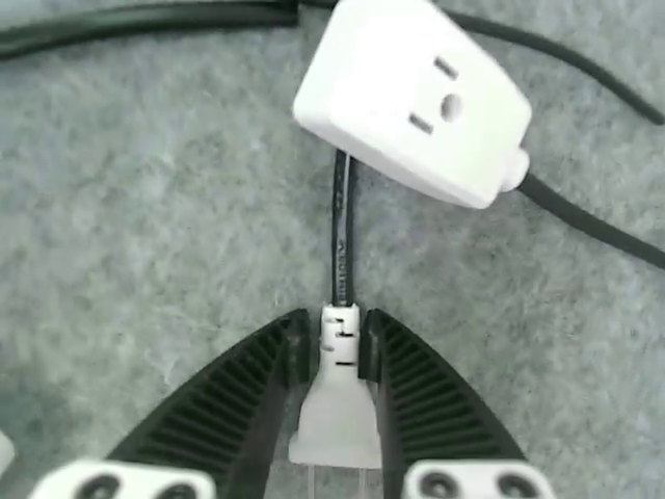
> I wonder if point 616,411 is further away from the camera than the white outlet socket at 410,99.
yes
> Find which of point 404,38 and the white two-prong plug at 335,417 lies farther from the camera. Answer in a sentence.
Of point 404,38 and the white two-prong plug at 335,417, the one farther from the camera is the white two-prong plug at 335,417.
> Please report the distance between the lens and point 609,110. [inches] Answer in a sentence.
From the look of it, point 609,110 is 5 inches from the camera.
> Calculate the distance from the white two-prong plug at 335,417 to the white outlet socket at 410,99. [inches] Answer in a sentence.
In the real scene, the white two-prong plug at 335,417 and the white outlet socket at 410,99 are separated by 3 inches, point to point.
